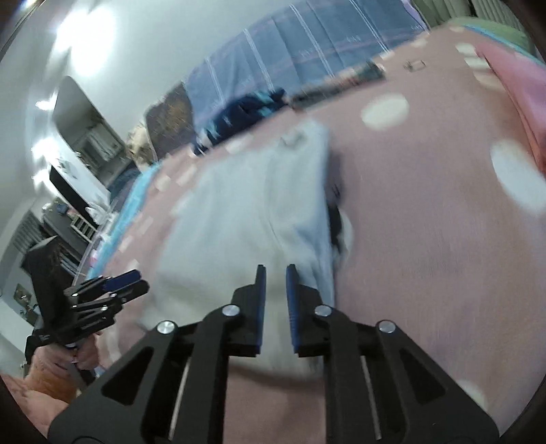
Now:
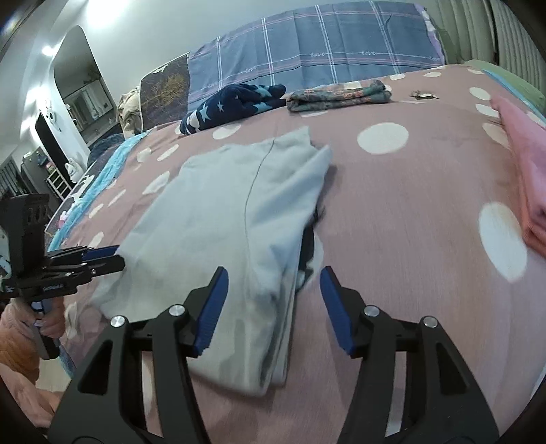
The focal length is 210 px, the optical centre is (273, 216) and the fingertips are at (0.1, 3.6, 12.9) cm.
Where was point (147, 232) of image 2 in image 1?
[179, 250]
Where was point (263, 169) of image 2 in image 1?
[277, 168]
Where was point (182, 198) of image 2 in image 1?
[207, 211]
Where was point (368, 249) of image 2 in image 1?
[394, 213]
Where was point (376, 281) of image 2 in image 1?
[409, 241]
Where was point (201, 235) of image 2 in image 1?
[233, 243]
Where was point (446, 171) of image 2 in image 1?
[450, 126]
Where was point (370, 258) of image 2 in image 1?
[398, 221]
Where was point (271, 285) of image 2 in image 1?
[307, 267]
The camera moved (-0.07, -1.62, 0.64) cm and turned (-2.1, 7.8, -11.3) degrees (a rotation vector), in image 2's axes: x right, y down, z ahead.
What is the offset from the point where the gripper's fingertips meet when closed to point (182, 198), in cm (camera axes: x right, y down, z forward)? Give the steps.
Same point in image 1: (207, 211)
Lens distortion: small
With the camera's turn undone = (207, 211) rotated by (2.1, -7.8, 11.3) degrees = (177, 186)
Disparity in y = 186 - 198 = -12 px
Pixels from centre = 186 - 216 = -30 px
Depth = (focal length * move down - pixels from centre * move ahead) / disparity = (210 * (-1.62) - (-30) * 0.64) / (-12) = (-340.2 - (-19.2)) / (-12) = -321 / (-12) = 26.8 cm
Right of the camera: about -12.4 cm
Down from the camera: about -2.5 cm
Offset = (right, down, depth) - fingertips = (-12.4, -2.5, 26.8) - (0.1, 3.6, 12.9) = (-12.5, -6.1, 13.9) cm
Between the fingers? no
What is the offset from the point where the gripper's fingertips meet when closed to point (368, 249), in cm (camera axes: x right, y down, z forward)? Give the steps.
Same point in image 1: (394, 213)
Lens distortion: large, but it mostly cancels out here
With the camera's turn undone = (394, 213) rotated by (2.1, -7.8, 11.3) degrees = (358, 225)
Disparity in y = 225 - 249 = -24 px
Pixels from centre = 225 - 216 = 9 px
Depth = (focal length * move down - pixels from centre * move ahead) / disparity = (210 * (-1.62) - 9 * 0.64) / (-24) = (-340.2 - 5.76) / (-24) = -345.96 / (-24) = 14.4 cm
Right of the camera: about 7.1 cm
Down from the camera: about 2.4 cm
Offset = (right, down, depth) - fingertips = (7.1, 2.4, 14.4) - (0.1, 3.6, 12.9) = (7.0, -1.2, 1.5) cm
Between the fingers? no
